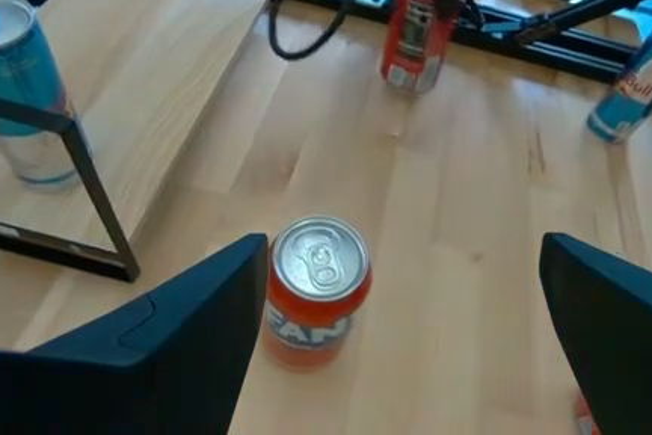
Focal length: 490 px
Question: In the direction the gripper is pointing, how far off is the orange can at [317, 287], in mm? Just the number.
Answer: 132

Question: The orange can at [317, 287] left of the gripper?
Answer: Yes

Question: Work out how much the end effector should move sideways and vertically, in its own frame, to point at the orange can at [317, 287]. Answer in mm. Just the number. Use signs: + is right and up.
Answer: -31, -97

